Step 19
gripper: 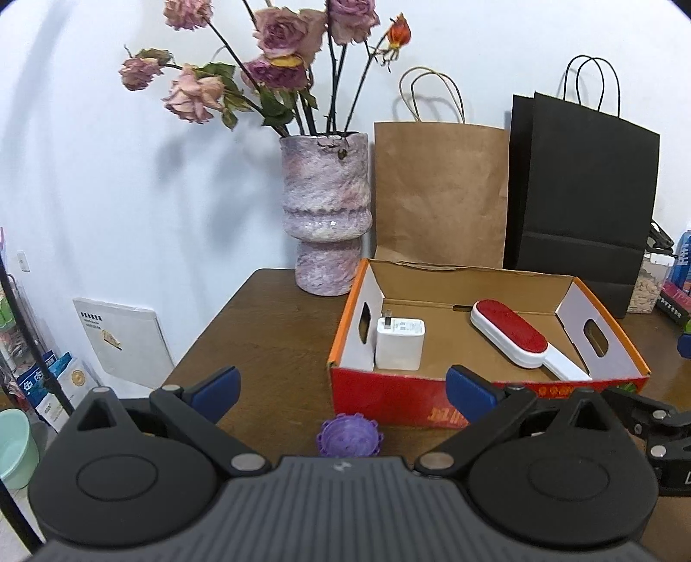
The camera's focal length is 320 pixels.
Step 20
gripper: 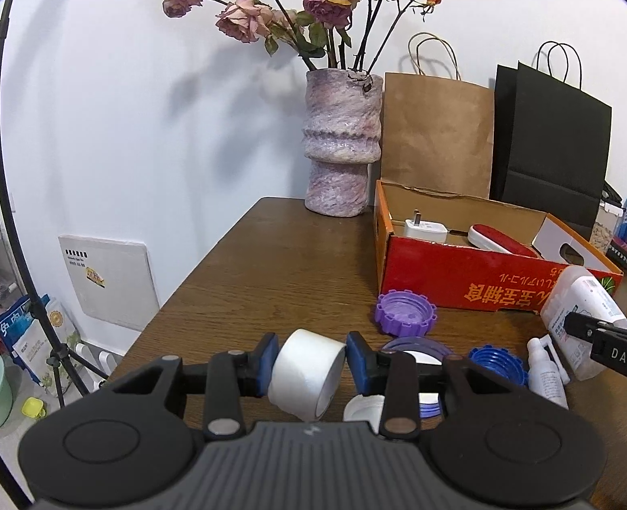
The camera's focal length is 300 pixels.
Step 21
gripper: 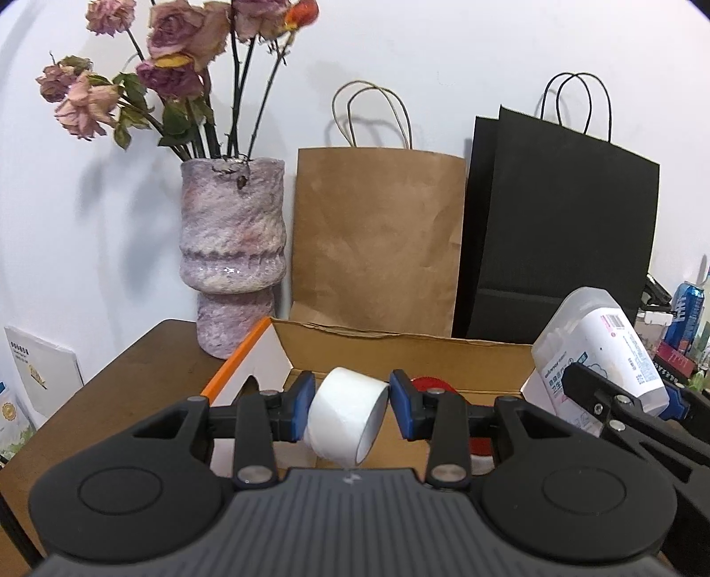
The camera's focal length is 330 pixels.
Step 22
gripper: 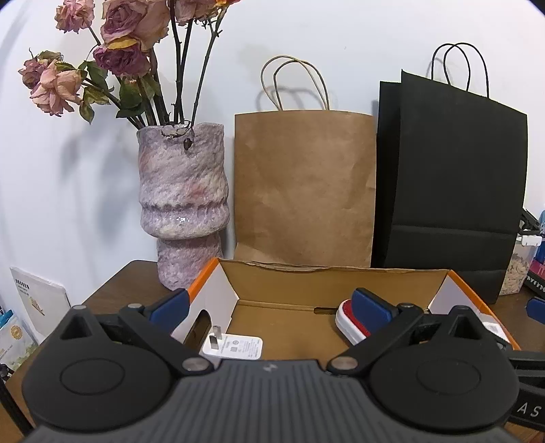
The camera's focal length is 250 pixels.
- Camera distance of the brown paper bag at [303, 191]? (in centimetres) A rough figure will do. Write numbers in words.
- Thirty-four centimetres.
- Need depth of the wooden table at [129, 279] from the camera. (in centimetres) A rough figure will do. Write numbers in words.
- Thirty-eight centimetres.
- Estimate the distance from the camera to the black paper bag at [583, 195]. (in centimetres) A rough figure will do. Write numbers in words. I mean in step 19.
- Thirty-five centimetres.
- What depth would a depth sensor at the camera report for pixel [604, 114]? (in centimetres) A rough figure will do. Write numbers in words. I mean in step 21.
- Thirty-four centimetres.
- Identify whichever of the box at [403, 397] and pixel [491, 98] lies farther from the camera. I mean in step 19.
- Pixel [491, 98].
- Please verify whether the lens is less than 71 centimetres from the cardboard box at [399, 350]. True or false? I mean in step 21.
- True.
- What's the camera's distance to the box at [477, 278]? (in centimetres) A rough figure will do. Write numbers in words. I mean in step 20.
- Twenty-six centimetres.
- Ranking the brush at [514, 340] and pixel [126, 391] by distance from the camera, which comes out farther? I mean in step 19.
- Pixel [126, 391].
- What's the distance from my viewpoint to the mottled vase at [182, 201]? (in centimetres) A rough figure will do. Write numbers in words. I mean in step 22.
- Thirty centimetres.
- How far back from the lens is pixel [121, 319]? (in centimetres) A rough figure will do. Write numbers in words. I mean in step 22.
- Eight centimetres.
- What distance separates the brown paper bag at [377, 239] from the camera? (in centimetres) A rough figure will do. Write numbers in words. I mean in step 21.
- Thirty-seven centimetres.
